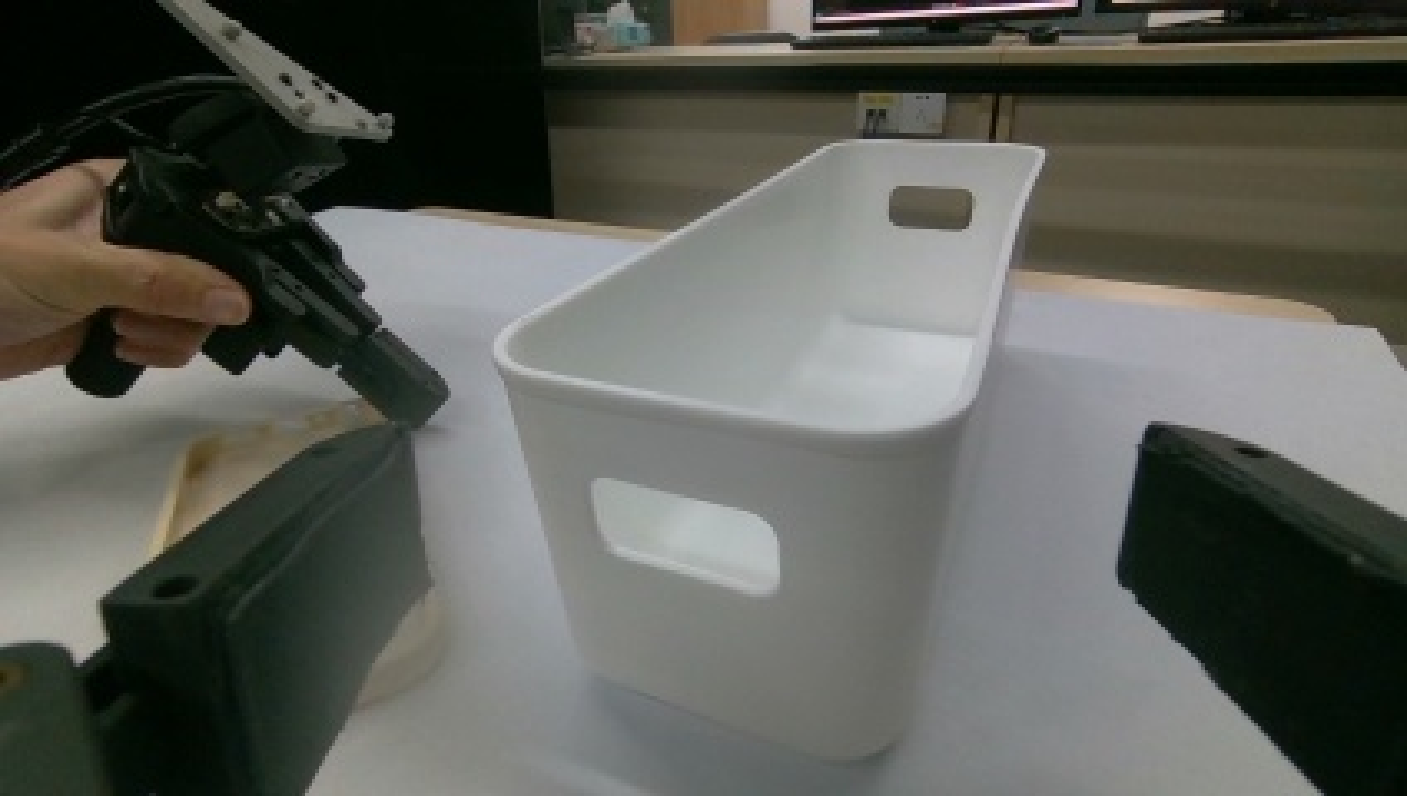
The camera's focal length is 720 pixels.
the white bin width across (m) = 0.09
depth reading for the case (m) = 0.30
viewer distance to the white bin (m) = 0.12
